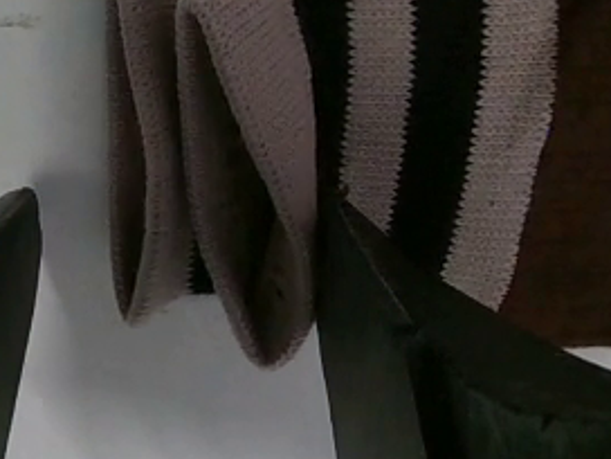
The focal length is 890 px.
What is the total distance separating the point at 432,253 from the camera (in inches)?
6.10

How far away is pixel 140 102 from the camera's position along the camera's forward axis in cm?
13.4

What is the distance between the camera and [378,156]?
144mm

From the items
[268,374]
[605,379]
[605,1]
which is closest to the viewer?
[605,379]

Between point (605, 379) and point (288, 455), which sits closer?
point (605, 379)

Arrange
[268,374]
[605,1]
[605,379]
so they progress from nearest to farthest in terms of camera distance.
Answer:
[605,379], [605,1], [268,374]

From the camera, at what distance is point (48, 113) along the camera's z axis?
0.467 ft

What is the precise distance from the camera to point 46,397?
0.174 m

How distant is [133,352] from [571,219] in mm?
83

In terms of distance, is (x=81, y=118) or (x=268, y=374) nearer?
(x=81, y=118)

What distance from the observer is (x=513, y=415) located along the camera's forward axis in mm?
64

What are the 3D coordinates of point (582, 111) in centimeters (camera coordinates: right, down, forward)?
(4.4, -1.9, 14.6)

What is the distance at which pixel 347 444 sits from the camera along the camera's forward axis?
0.121 meters

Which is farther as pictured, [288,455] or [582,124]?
[288,455]

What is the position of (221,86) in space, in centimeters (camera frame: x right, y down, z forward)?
(-1.2, -2.0, 12.2)

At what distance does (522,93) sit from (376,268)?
49 millimetres

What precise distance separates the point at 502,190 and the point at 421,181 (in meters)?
0.014

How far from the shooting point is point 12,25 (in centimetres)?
13.3

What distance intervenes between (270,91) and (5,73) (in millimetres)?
45

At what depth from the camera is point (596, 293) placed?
0.166 metres

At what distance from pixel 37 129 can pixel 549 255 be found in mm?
90

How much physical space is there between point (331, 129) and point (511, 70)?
3.0 cm

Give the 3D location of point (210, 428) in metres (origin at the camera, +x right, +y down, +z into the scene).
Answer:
(-0.020, 0.039, 0.182)
